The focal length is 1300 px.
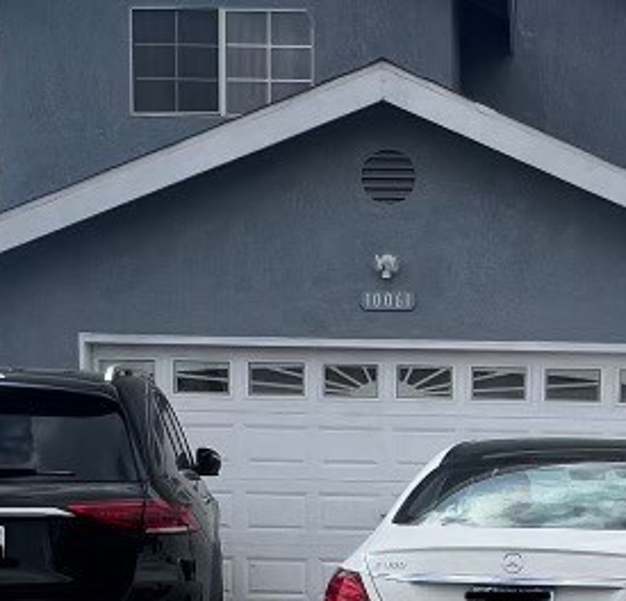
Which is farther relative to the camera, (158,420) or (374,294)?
(374,294)

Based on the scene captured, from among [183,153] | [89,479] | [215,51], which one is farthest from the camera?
[215,51]

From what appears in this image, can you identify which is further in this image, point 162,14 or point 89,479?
point 162,14

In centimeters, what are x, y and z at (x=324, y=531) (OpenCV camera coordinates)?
(9, 171, 970)

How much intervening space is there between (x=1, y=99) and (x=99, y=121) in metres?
1.02

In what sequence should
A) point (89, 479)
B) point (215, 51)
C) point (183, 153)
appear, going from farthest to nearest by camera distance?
point (215, 51), point (183, 153), point (89, 479)

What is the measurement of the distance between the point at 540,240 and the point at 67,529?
16.7 ft

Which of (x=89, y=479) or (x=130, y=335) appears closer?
(x=89, y=479)

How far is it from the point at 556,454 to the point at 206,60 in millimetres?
7168

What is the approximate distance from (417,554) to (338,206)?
493 centimetres

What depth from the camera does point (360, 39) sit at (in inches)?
476

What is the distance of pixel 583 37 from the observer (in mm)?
12974

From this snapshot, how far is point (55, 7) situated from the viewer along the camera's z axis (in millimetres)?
12353

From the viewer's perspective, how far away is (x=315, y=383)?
9820 mm

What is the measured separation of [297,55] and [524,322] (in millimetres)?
4034

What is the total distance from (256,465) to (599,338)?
2.72 m

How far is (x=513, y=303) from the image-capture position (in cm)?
954

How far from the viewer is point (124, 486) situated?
18.3ft

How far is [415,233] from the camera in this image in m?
9.64

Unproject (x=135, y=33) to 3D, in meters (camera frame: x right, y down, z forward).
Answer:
(-1.66, -2.52, 12.31)

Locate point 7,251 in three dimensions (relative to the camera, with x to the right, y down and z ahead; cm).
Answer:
(-227, -37, 986)

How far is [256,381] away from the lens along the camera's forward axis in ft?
32.5

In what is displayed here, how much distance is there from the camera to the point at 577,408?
31.2ft
